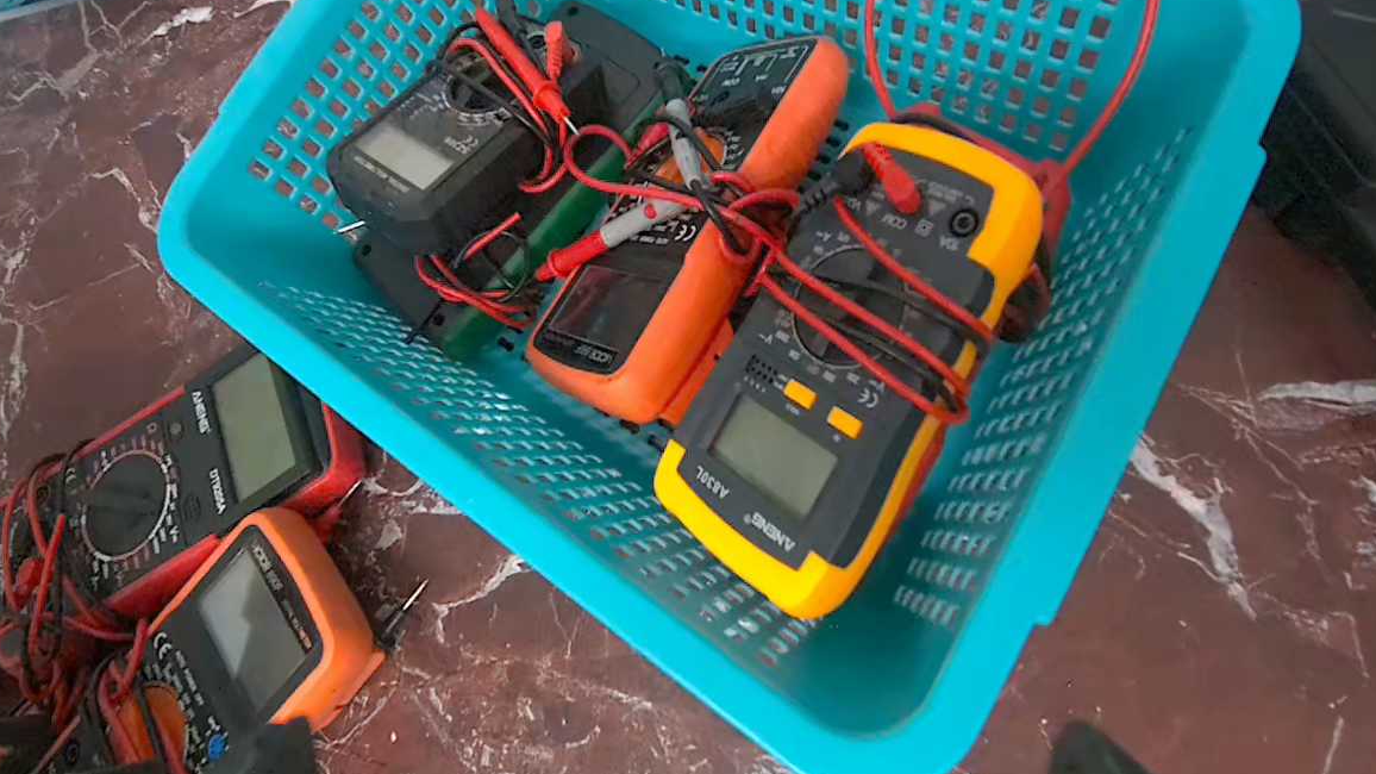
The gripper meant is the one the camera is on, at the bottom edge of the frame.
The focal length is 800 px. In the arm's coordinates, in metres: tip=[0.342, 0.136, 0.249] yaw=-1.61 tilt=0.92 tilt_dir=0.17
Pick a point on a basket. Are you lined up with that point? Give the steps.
Basket: pixel (1188, 8)
Spot straight below the gripper: (800, 728)
Offset right in the image ~ 0.135 m
Offset up in the image ~ 0.195 m
Image right, in the arm's axes = (cos(yaw), sin(yaw)) = (cos(-1.61), sin(-1.61)) = (-0.039, -0.999)
Image up, in the arm's axes = (-sin(yaw), cos(yaw)) = (0.999, -0.039)
Move = offset right * image right + offset up * image up = 0.135 * (-0.039, -0.999) + 0.195 * (0.999, -0.039) = (0.190, -0.142) m
Goal = tip + move = (0.342, 0.136) + (0.190, -0.142) = (0.532, -0.006) m
Distance to move = sqrt(0.190**2 + (-0.142)**2) = 0.237 m
Lined up (within 0.02 m)? 0.237 >= 0.02, so no
